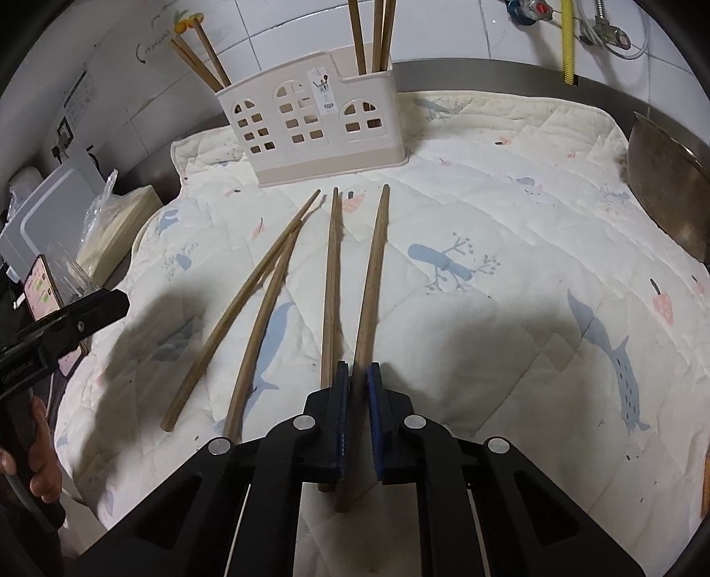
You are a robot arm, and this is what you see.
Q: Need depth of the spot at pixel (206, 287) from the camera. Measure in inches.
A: 8.3
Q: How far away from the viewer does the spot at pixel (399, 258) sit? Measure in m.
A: 0.176
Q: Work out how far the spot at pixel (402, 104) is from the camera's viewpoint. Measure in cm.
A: 28.6
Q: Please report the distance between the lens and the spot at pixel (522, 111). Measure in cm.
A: 24.6
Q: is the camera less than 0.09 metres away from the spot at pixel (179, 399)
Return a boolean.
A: False
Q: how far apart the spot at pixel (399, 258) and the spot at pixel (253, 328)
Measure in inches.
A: 4.1
